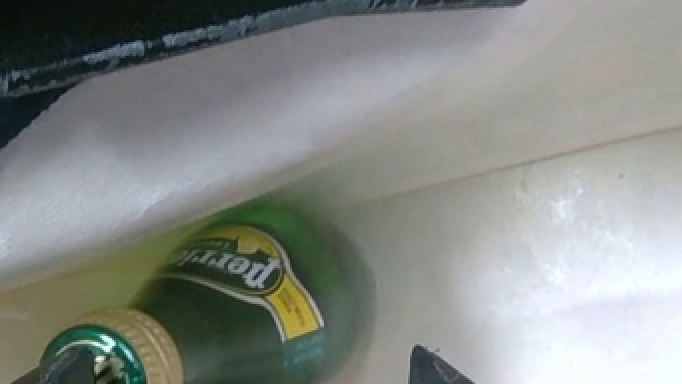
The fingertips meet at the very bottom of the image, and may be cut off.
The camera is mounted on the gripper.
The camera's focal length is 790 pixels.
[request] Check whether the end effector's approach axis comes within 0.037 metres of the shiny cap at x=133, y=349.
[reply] Yes
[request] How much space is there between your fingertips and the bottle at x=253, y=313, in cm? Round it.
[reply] I estimate 6 centimetres.
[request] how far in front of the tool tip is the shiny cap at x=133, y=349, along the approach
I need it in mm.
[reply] Close to 8 millimetres.
